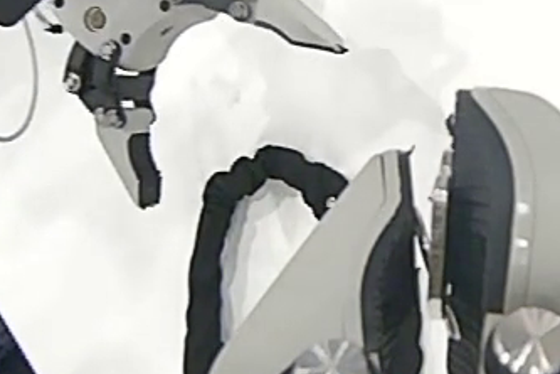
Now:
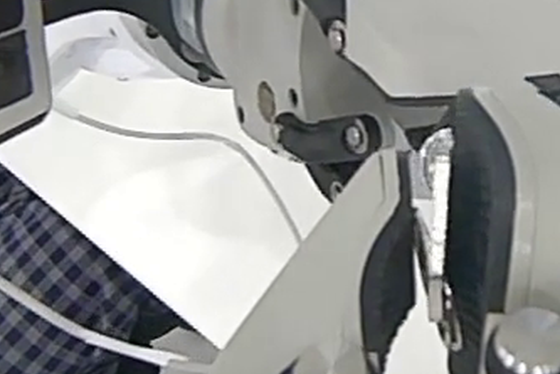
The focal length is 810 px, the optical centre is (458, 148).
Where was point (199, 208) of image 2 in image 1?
[62, 247]
